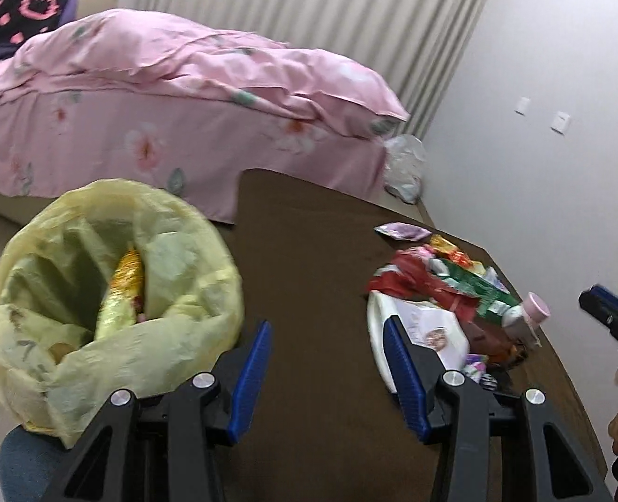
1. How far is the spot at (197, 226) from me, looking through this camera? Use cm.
It's roughly 25.1 centimeters from the lens.
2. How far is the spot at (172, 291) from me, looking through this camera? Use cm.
It's roughly 22.2 centimeters from the lens.
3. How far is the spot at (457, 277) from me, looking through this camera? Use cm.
It's roughly 27.3 centimeters from the lens.
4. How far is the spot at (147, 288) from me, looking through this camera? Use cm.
It's roughly 23.6 centimeters from the lens.
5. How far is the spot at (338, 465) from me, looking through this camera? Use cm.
It's roughly 14.5 centimeters from the lens.
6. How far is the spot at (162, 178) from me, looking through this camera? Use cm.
It's roughly 54.4 centimeters from the lens.
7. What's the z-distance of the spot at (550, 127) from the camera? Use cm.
About 78.8 centimeters.
